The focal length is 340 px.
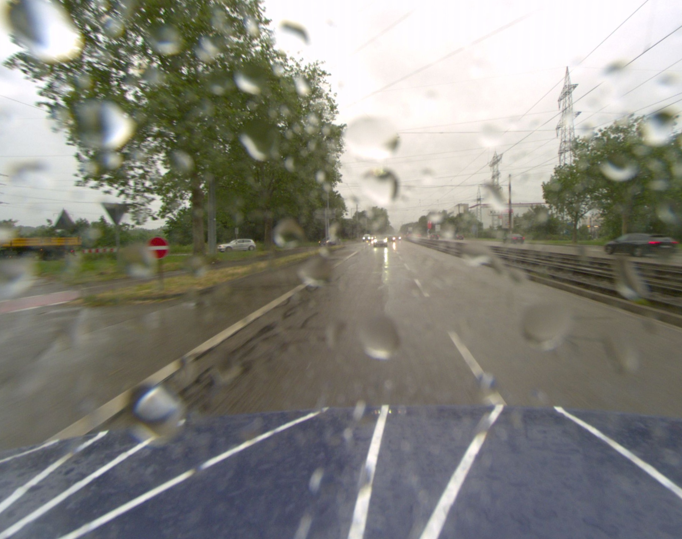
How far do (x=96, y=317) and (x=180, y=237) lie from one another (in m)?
53.5

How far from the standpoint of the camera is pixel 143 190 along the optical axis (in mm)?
18344

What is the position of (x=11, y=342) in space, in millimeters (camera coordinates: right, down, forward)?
(-5445, 1171, 6679)

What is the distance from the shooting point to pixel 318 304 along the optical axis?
8360mm

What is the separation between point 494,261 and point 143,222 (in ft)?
61.2

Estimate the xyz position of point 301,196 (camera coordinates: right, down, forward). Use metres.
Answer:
(-2.88, -5.82, 26.96)

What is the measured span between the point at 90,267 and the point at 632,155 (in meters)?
43.9

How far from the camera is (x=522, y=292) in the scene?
857 cm

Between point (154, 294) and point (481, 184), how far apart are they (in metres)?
48.0

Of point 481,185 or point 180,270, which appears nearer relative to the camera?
point 180,270

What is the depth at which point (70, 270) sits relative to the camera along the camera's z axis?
1876 centimetres

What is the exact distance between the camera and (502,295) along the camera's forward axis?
27.5 ft

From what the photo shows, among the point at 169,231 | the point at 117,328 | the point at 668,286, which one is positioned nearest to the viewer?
the point at 117,328

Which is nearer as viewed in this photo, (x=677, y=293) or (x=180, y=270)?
(x=677, y=293)

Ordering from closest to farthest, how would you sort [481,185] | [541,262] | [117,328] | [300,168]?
[117,328], [541,262], [300,168], [481,185]

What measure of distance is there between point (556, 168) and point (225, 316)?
48.1m

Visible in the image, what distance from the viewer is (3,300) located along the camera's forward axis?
11.6 m

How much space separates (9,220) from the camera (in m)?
39.3

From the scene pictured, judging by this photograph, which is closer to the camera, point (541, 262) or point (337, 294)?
point (337, 294)

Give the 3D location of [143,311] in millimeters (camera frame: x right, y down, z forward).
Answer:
(-4698, 963, 9129)

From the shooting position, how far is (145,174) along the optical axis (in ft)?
52.0

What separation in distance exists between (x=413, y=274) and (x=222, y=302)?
23.3 ft

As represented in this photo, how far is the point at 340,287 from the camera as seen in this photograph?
10.7 meters
